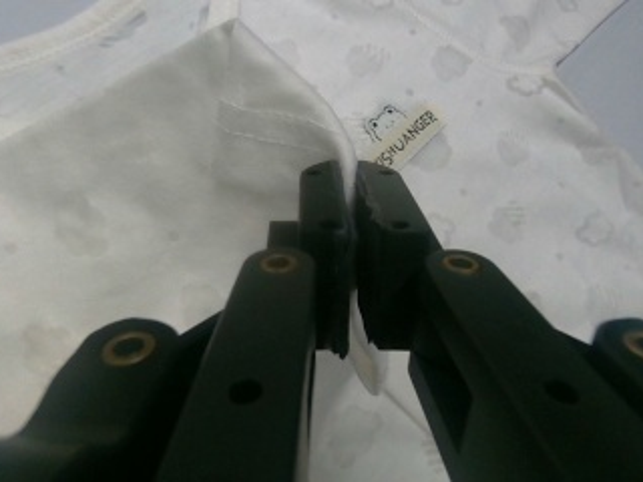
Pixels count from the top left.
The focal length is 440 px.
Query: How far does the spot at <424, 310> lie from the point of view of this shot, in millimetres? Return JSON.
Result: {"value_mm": 83}
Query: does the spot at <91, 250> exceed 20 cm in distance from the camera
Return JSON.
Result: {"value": false}
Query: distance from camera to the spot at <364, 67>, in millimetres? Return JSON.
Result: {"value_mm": 164}
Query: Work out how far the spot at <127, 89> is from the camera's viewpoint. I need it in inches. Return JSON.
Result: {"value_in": 5.4}
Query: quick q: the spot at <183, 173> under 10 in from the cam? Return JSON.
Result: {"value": true}
